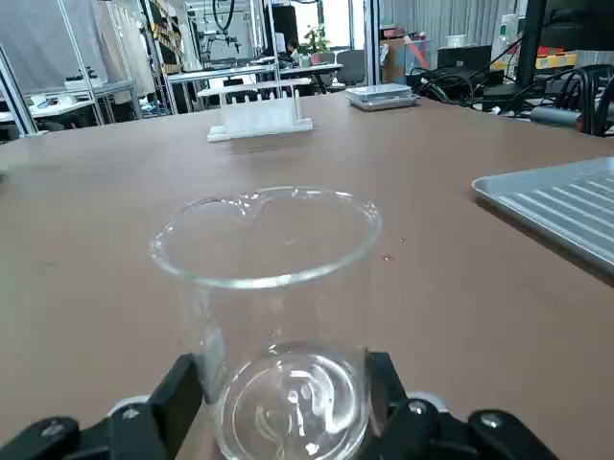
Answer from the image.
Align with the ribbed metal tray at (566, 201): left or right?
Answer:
right
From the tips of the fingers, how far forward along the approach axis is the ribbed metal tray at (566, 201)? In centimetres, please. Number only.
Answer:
19.0
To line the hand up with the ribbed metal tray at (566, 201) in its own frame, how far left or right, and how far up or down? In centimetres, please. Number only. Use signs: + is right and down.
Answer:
[24.4, -6.1]
